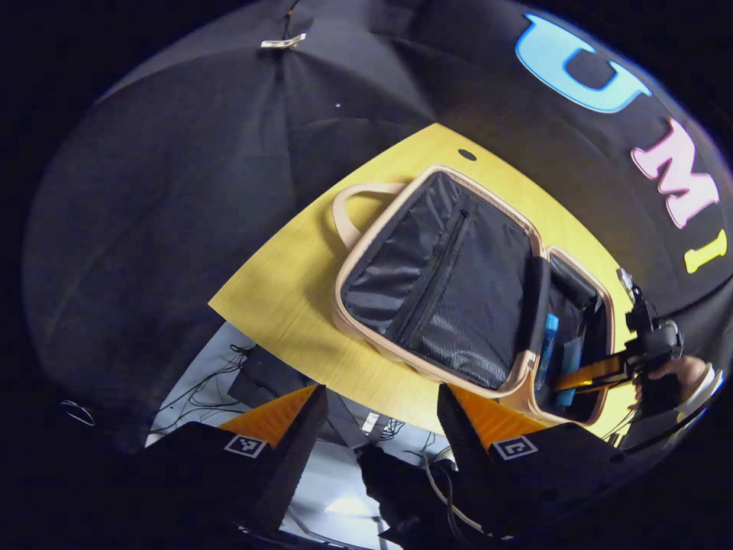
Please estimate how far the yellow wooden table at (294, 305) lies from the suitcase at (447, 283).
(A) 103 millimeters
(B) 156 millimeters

B

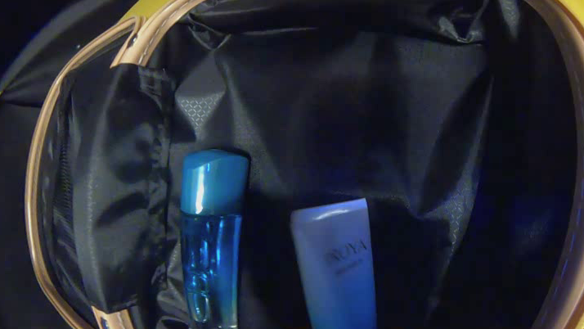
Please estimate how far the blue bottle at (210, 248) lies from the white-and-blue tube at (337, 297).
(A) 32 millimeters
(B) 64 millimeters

B

